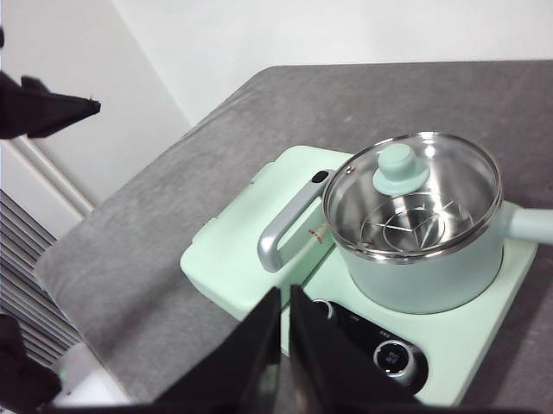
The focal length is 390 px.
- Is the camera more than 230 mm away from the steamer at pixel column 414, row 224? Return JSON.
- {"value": true}
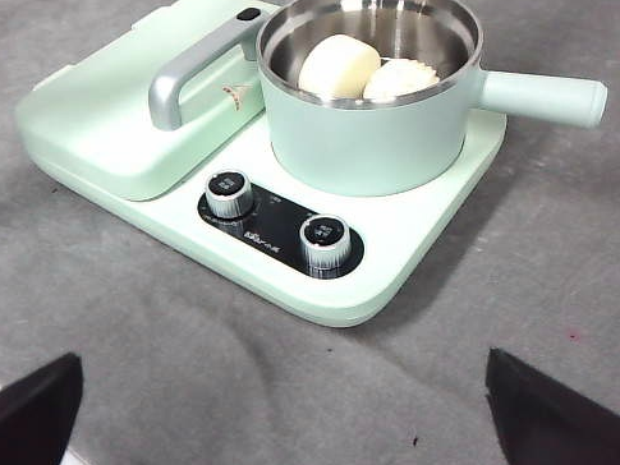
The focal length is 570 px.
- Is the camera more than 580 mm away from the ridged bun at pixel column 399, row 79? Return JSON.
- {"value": false}
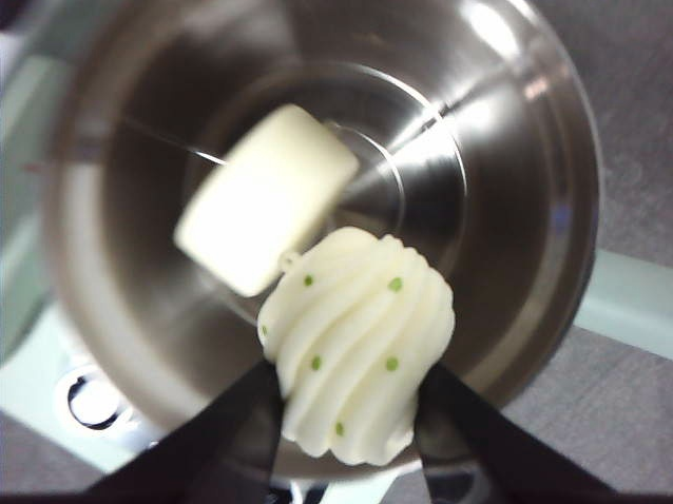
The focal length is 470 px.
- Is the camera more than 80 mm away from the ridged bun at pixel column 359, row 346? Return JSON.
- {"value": true}
